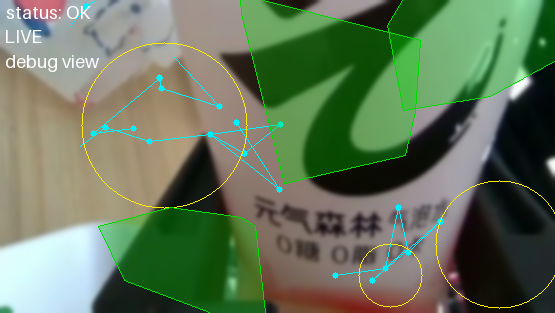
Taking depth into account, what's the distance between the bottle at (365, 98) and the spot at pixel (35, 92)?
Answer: around 192mm
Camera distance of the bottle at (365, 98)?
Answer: around 57mm
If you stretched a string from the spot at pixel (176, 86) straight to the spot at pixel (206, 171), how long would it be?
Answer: around 337mm
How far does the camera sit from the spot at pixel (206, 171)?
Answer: around 101mm
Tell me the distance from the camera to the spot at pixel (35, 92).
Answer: around 196mm
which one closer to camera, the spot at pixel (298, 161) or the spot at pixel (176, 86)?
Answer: the spot at pixel (298, 161)
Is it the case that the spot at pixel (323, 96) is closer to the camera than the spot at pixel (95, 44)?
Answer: yes
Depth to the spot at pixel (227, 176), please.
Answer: around 79mm
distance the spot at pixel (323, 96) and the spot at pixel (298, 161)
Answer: around 13mm
